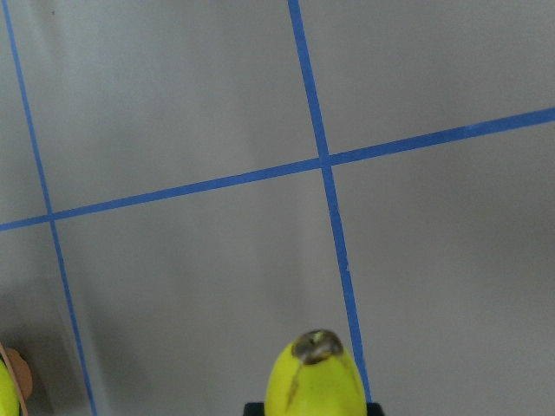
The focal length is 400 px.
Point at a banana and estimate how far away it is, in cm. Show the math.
Location: (315, 380)
Edges: (271, 372), (357, 372)
Apparent size = 357 - 271 = 86 px
Physical size ~ 2.8 cm
Distance from the camera = focal length * physical size / apparent size = 400 * 2.8 / 86 = 13.0 cm
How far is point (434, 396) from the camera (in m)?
0.361
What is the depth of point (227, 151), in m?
0.417
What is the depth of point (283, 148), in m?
0.390
